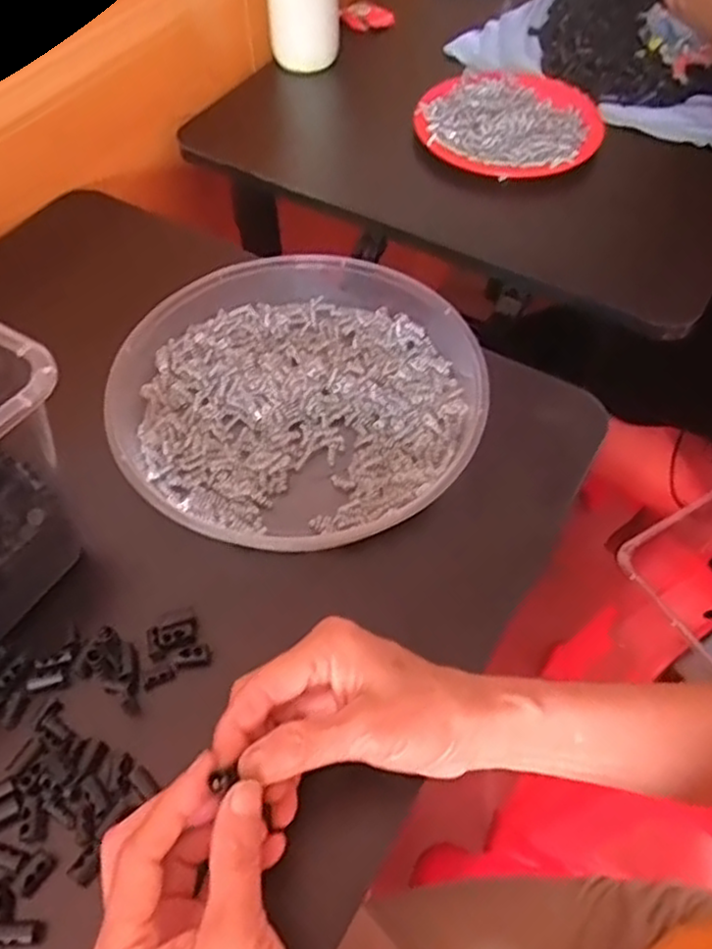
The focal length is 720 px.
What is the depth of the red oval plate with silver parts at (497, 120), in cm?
65.8
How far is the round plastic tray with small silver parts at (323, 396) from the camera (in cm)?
46.7
